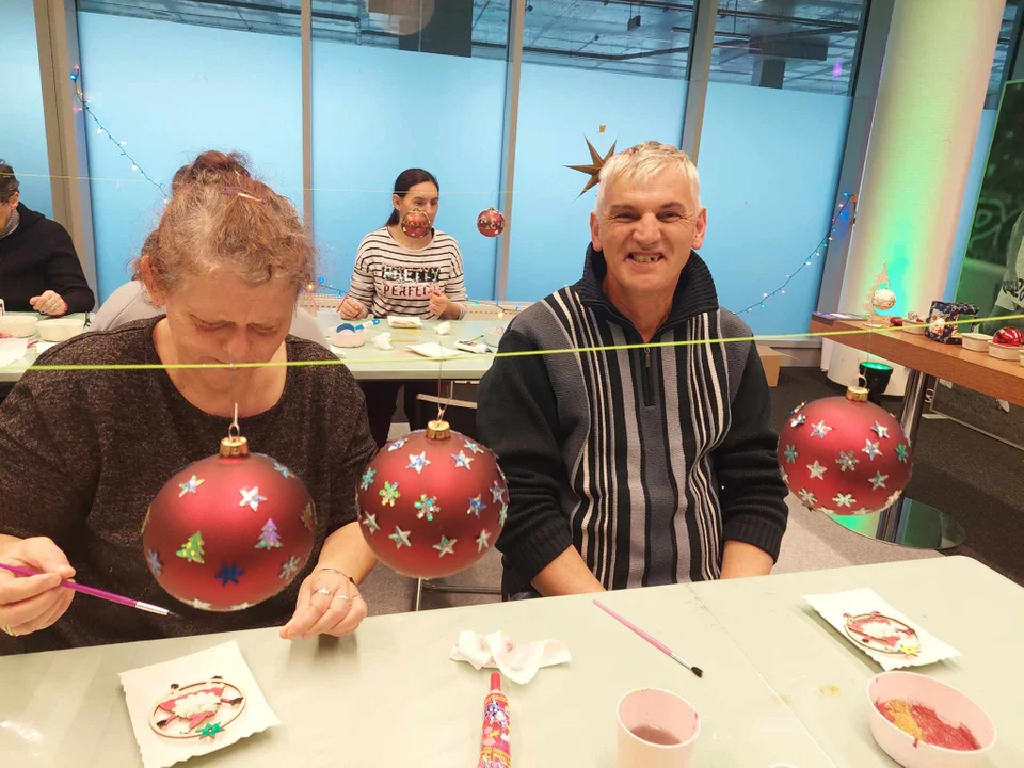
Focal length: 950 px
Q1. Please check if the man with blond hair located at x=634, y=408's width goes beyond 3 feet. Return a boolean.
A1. false

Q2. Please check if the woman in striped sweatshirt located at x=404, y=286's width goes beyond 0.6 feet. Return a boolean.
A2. true

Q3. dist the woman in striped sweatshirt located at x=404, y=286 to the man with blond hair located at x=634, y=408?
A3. approximately 5.1 feet

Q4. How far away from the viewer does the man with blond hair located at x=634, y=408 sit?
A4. approximately 5.4 feet

